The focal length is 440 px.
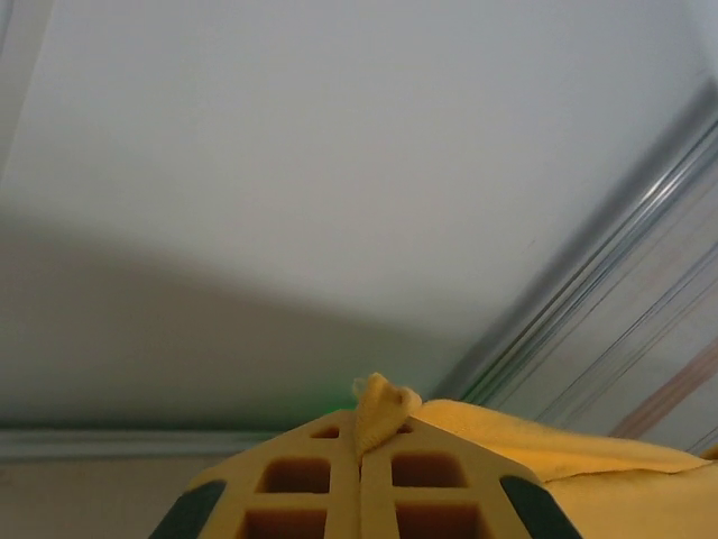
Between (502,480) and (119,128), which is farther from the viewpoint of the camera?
(119,128)

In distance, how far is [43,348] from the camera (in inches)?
22.96

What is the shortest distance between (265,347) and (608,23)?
716mm

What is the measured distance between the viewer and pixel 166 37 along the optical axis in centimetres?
43.2

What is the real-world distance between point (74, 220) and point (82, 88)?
153mm

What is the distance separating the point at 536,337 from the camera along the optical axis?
0.93 meters

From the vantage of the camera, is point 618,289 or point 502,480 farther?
point 618,289

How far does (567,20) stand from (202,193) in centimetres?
53.7

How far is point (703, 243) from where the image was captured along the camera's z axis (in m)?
0.74

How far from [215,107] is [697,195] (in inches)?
31.92

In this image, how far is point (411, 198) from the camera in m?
0.67

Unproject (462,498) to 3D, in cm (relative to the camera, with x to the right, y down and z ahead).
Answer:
(1.5, 3.1, 5.9)

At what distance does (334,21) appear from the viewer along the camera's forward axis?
48.0 centimetres

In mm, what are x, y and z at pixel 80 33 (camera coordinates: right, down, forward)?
(-258, -219, 406)

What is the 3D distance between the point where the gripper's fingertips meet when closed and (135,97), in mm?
475

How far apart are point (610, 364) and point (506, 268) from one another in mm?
259

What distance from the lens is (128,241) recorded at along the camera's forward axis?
21.33 inches

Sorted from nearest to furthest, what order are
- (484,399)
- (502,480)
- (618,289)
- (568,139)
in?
(502,480) < (568,139) < (618,289) < (484,399)

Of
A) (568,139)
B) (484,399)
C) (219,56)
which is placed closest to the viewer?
(219,56)

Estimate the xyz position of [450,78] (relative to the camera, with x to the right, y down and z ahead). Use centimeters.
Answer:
(12.7, -24.9, 57.4)

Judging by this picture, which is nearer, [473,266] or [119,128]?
[119,128]

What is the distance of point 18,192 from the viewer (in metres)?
0.46

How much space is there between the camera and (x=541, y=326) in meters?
0.93

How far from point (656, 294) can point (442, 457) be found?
0.89 m

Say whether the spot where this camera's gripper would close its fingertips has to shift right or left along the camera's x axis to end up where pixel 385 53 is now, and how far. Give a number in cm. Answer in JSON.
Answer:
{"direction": "right", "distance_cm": 3.6}

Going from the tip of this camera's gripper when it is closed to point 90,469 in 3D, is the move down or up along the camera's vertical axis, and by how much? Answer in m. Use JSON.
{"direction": "down", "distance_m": 0.241}

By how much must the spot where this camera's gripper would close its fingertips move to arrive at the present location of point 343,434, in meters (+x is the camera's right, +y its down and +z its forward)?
(-0.003, -0.004, -0.015)
